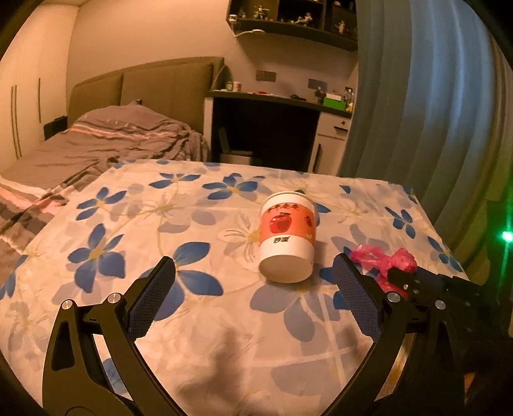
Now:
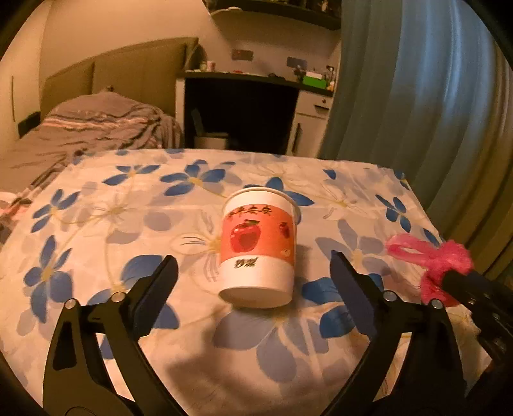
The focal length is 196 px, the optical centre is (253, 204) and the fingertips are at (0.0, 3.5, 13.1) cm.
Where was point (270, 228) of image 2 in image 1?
[298, 218]
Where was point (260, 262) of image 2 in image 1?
[291, 239]
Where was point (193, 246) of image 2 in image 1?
[234, 237]
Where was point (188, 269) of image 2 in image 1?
[231, 253]
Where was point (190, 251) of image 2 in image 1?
[232, 240]
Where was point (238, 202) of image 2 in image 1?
[274, 201]
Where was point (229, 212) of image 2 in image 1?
[267, 208]
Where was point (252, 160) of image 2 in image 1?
[280, 176]
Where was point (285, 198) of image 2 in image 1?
[309, 200]
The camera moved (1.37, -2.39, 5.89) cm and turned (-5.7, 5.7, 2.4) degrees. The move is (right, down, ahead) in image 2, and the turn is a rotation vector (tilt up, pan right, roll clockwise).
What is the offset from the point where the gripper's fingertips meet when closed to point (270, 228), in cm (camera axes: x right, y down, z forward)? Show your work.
Same point in image 1: (298, 218)
Lens distortion: small
With the camera's turn undone = (298, 218) rotated by (5.7, -5.7, -2.4) degrees = (278, 197)
Parallax in y = 197 - 228 = -31 px
Pixels from centre = 197 - 204 = -7 px
Depth = (focal length * move down - pixels from centre * move ahead) / parallax = (196 * (-2.39) - (-7) * 5.89) / (-31) = (-468.44 - (-41.23)) / (-31) = -427.21 / (-31) = 13.8 cm
Right of the camera = (x - centre x) * depth / focal length = (270 - 253) * 13.8 / 196 = 1.2 cm
Down from the camera = (y - centre y) * depth / focal length = (228 - 204) * 13.8 / 196 = 1.7 cm
From the fingertips = (right, down, depth) - fingertips = (1.2, 1.7, 13.8) - (0.0, 3.5, 13.1) = (1.2, -1.8, 0.7) cm
Would closing now pinch that exact spot? maybe
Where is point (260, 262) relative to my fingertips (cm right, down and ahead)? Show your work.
Same point in image 1: (291, 239)
Lens distortion: small
With the camera's turn undone = (291, 239) rotated by (5.7, -5.7, -2.4) degrees = (272, 218)
Parallax in y = 218 - 262 = -44 px
Pixels from centre = 218 - 204 = 14 px
Depth = (focal length * move down - pixels from centre * move ahead) / parallax = (196 * (-2.39) - 14 * 5.89) / (-44) = (-468.44 - 82.46) / (-44) = -550.9 / (-44) = 12.5 cm
Right of the camera = (x - centre x) * depth / focal length = (260 - 253) * 12.5 / 196 = 0.4 cm
Down from the camera = (y - centre y) * depth / focal length = (262 - 204) * 12.5 / 196 = 3.7 cm
From the fingertips = (right, down, depth) - fingertips = (0.4, 3.7, 12.5) - (0.0, 3.5, 13.1) = (0.4, 0.2, -0.6) cm
Would closing now pinch that exact spot? yes
